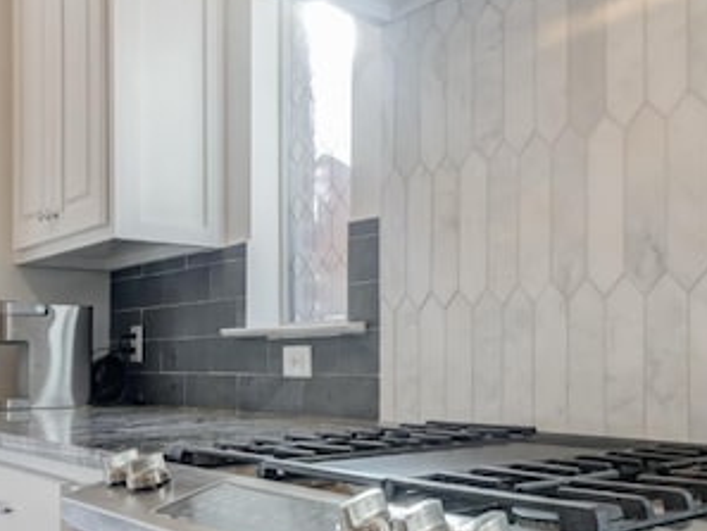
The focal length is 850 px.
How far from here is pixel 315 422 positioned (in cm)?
181

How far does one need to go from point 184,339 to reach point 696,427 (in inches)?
68.8

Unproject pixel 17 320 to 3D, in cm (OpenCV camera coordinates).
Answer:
(-96, 17, 256)

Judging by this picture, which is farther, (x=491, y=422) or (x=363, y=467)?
(x=491, y=422)

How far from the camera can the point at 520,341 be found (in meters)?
1.48

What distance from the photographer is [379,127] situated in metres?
1.87

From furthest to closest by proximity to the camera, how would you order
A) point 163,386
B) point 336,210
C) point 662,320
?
point 163,386 → point 336,210 → point 662,320

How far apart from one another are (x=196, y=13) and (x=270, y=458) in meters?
1.64

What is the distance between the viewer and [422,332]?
171 cm

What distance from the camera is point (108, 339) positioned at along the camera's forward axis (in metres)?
3.06

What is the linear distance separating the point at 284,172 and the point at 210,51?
0.39m

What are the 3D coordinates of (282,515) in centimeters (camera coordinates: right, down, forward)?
(-7, 25, 85)

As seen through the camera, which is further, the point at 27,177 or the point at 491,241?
the point at 27,177

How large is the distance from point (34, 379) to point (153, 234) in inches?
26.2

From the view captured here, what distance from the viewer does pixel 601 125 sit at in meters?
1.38

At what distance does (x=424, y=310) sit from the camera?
171cm

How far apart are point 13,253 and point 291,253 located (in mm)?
1083

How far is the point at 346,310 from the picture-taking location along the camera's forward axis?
2079 millimetres

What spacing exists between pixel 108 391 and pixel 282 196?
97 cm

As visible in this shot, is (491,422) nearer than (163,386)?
Yes

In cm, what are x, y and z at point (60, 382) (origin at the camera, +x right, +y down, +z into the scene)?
(-88, 36, 265)

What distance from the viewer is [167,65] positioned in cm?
236

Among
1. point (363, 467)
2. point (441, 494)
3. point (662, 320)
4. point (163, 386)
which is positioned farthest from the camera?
point (163, 386)
